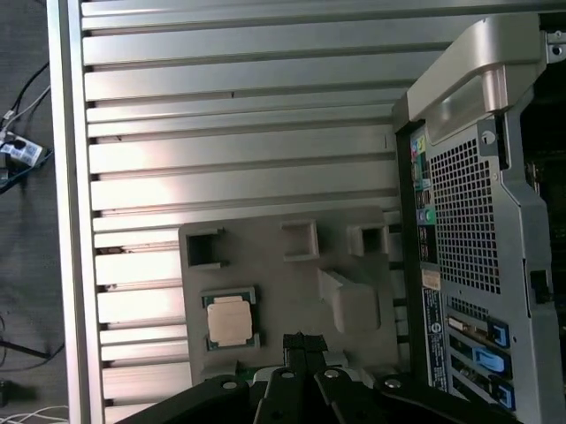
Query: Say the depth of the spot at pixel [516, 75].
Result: 214 mm
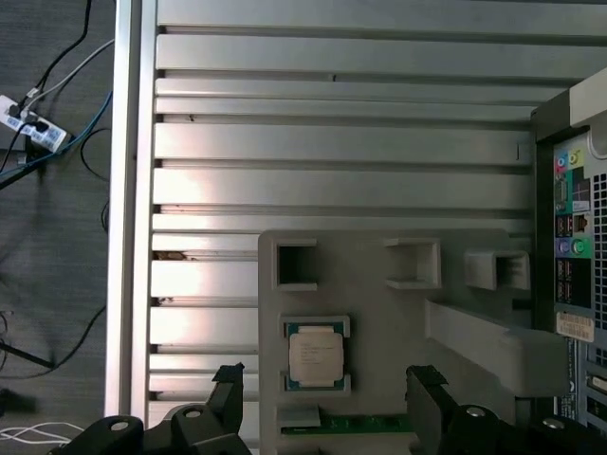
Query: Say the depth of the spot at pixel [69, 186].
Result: 1131 mm
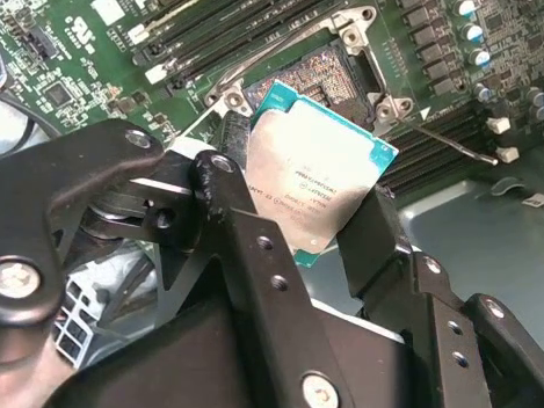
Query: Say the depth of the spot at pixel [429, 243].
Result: 267 mm
